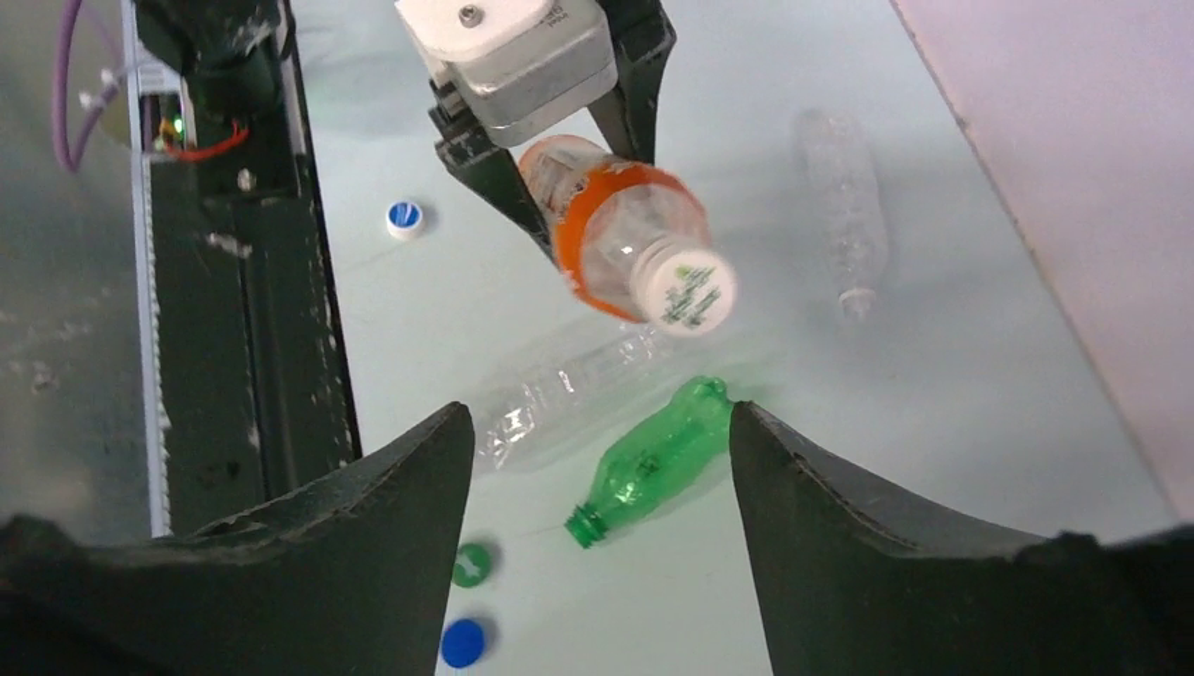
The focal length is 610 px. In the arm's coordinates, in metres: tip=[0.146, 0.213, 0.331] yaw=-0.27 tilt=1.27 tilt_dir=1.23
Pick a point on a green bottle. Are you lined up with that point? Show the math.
Green bottle: pixel (656, 458)
Where the gripper would land if it went straight down: (516, 523)
Gap right in the picture ≈ 0.098 m
Gap up in the picture ≈ 0.044 m
Picture right, in the arm's axes = (cos(yaw), sin(yaw)) = (cos(-0.27), sin(-0.27)) = (0.964, -0.267)
Picture up, in the arm's axes = (-sin(yaw), cos(yaw)) = (0.267, 0.964)
Move = gap right × picture right + gap up × picture up = 0.098 × (0.964, -0.267) + 0.044 × (0.267, 0.964) = (0.106, 0.016) m
New position = tip + move = (0.146, 0.213) + (0.106, 0.016) = (0.252, 0.229) m
Length of the move = √(0.106² + 0.016²) = 0.107 m
Lined up (within 0.02 m)? 0.107 ≥ 0.02, so no
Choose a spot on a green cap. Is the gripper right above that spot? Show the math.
Green cap: pixel (475, 562)
Where the gripper would land if it went straight down: (516, 523)
Gap right in the picture ≈ -0.029 m
Gap up in the picture ≈ -0.028 m
Picture right, in the arm's axes = (cos(yaw), sin(yaw)) = (cos(-0.27), sin(-0.27)) = (0.964, -0.267)
Picture up, in the arm's axes = (-sin(yaw), cos(yaw)) = (0.267, 0.964)
Move = gap right × picture right + gap up × picture up = -0.029 × (0.964, -0.267) + (-0.028) × (0.267, 0.964) = (-0.035, -0.019) m
New position = tip + move = (0.146, 0.213) + (-0.035, -0.019) = (0.111, 0.194) m
Length of the move = √((-0.035)² + (-0.019)²) = 0.040 m
Lined up (within 0.02 m)? 0.040 ≥ 0.02, so no
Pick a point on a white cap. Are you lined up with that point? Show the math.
White cap: pixel (682, 278)
Where the gripper would land if it went straight down: (516, 523)
Gap right in the picture ≈ 0.030 m
Gap up in the picture ≈ 0.049 m
Picture right, in the arm's axes = (cos(yaw), sin(yaw)) = (cos(-0.27), sin(-0.27)) = (0.964, -0.267)
Picture up, in the arm's axes = (-sin(yaw), cos(yaw)) = (0.267, 0.964)
Move = gap right × picture right + gap up × picture up = 0.030 × (0.964, -0.267) + 0.049 × (0.267, 0.964) = (0.042, 0.039) m
New position = tip + move = (0.146, 0.213) + (0.042, 0.039) = (0.188, 0.252) m
Length of the move = √(0.042² + 0.039²) = 0.057 m
Lined up (within 0.02 m)? 0.057 ≥ 0.02, so no
